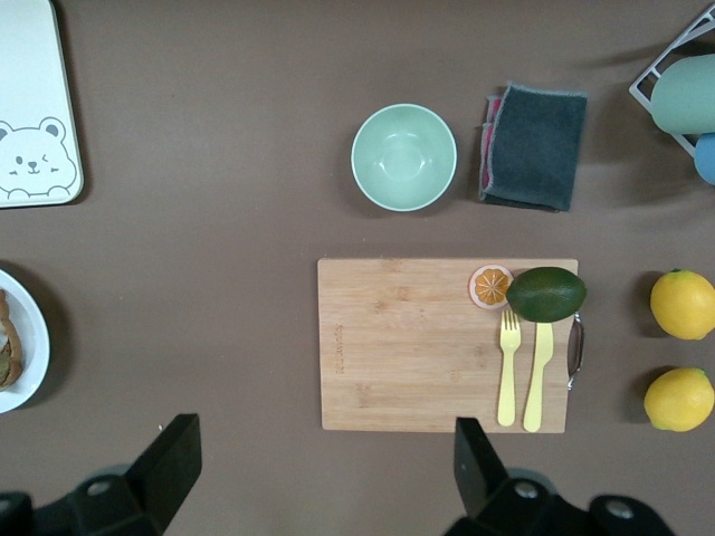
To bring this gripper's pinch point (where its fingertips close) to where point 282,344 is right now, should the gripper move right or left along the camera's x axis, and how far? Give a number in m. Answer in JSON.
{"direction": "left", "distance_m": 0.097}

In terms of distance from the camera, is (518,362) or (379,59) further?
(518,362)

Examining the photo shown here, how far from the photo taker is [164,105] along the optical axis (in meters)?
0.554

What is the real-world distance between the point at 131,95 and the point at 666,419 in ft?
2.599

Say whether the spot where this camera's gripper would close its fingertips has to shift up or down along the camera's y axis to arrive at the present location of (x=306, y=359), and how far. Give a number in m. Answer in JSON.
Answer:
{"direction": "down", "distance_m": 0.063}

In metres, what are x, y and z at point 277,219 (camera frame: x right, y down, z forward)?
(-0.109, -0.066, 0.569)

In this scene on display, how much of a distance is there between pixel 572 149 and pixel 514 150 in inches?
2.78

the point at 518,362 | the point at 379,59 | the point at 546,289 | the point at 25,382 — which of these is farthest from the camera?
the point at 25,382

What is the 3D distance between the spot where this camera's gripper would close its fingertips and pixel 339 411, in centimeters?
45.1

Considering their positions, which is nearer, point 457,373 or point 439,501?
point 457,373

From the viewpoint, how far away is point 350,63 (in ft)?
1.748

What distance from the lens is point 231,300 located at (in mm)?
591

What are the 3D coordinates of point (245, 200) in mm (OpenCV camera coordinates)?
(-151, -91, 568)

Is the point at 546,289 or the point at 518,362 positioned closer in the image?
the point at 546,289

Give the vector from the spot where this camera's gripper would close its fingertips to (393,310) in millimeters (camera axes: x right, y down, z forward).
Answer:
(54, -6, 401)

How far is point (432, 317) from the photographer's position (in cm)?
56.3

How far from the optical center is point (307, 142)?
0.551m

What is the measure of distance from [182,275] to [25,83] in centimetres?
31.6

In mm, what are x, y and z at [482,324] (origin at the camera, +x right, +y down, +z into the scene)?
(158, 71, 560)

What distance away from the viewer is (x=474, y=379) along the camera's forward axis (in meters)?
0.574

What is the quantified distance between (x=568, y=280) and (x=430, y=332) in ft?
0.582

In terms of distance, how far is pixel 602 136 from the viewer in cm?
52.9

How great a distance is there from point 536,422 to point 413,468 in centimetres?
18.2

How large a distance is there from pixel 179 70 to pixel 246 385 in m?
0.428

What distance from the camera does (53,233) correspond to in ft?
1.940

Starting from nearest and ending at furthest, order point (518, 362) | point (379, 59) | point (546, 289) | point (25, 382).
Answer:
point (546, 289) < point (379, 59) < point (518, 362) < point (25, 382)

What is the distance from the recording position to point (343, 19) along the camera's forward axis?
52.6 centimetres
